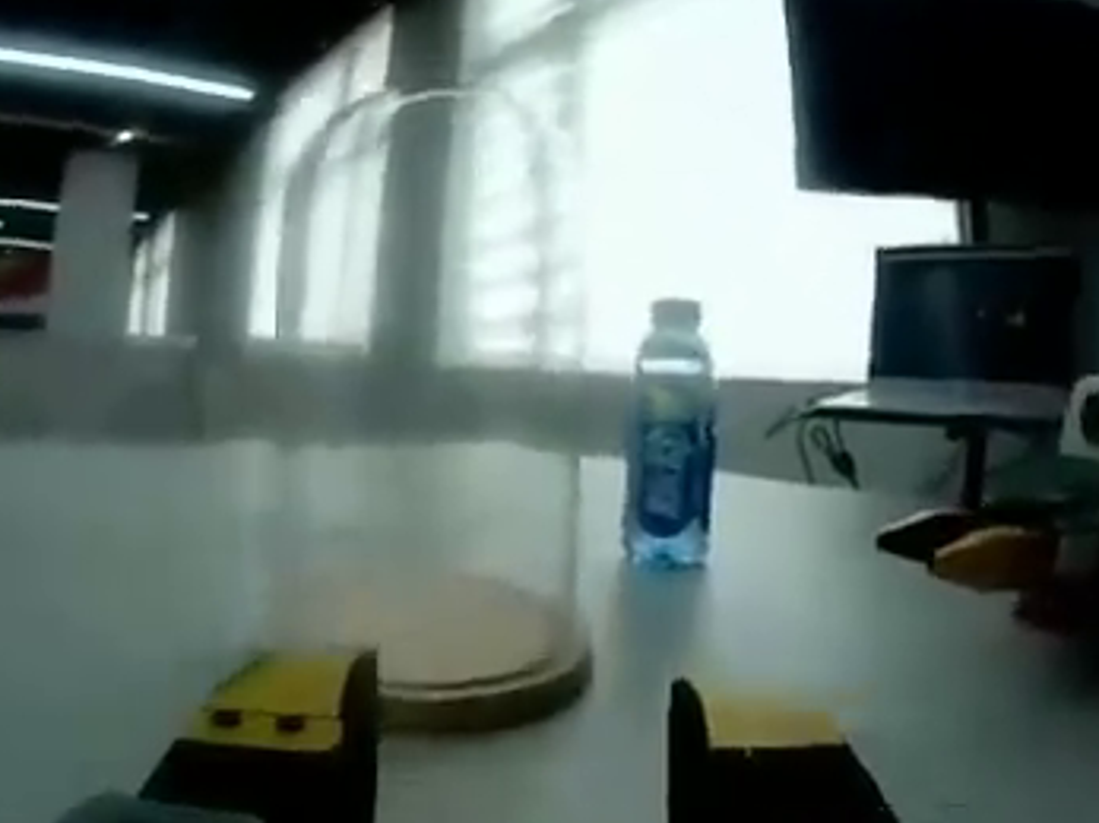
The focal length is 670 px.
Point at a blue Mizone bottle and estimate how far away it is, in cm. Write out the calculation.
Position in the image: (666, 527)
Opposite edges: (632, 430), (714, 434)
Span in the image = sqrt((714 - 632)^2 + (434 - 430)^2) = 82 px
True span ≈ 6.7 cm
Distance = focal length * true span / span in the image = 670 * 6.7 / 82 = 54.7 cm
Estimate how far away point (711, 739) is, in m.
0.084
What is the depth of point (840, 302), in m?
1.334
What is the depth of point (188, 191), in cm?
454.5
